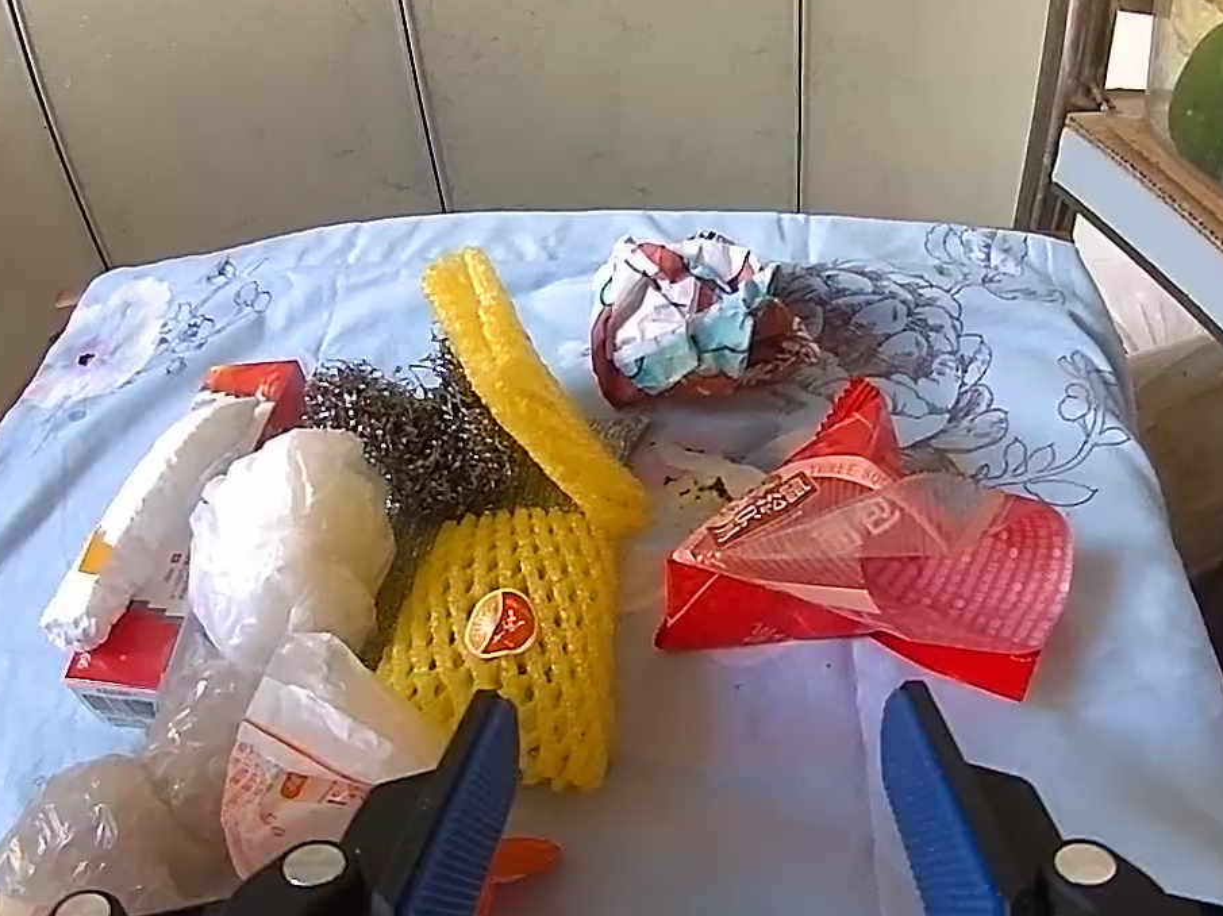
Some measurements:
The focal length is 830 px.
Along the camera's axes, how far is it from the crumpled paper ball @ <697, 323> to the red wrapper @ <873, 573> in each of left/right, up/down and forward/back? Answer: Right by 4.0 cm, then down by 7.1 cm, then back by 6.6 cm.
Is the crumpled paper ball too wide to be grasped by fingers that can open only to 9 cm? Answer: Nope.
